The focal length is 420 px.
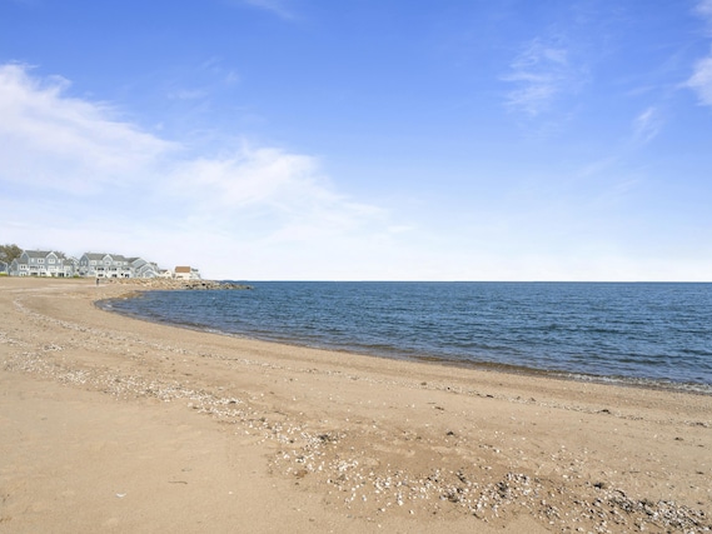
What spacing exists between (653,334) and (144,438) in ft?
134

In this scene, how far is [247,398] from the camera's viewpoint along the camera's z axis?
12.3 meters

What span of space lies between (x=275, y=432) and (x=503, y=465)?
486 cm

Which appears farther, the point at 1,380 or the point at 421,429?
the point at 1,380

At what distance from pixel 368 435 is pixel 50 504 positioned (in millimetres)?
5949

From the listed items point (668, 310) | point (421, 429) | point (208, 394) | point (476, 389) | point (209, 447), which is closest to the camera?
point (209, 447)

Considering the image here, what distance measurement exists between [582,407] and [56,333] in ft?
86.3

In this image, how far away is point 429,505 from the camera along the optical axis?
668cm

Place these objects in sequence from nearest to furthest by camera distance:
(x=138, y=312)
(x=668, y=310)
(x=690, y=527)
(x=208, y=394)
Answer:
1. (x=690, y=527)
2. (x=208, y=394)
3. (x=138, y=312)
4. (x=668, y=310)

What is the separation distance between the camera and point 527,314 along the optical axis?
53.3 metres

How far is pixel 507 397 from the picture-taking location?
15050mm

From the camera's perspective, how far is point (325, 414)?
36.3 feet

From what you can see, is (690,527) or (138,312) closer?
(690,527)

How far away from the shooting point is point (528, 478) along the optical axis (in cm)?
773

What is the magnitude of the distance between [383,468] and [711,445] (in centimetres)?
858

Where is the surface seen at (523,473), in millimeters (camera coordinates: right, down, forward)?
(3157, 3907, 7958)

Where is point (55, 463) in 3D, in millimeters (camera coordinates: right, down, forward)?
(-5367, 3520, 7365)

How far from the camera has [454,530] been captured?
610cm

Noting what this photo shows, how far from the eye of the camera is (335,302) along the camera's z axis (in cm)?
7974

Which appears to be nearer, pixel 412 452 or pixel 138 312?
pixel 412 452

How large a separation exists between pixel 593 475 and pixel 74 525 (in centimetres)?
877

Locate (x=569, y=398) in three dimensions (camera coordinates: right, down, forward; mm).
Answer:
(7986, 4935, 15805)

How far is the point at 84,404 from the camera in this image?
10.6 m
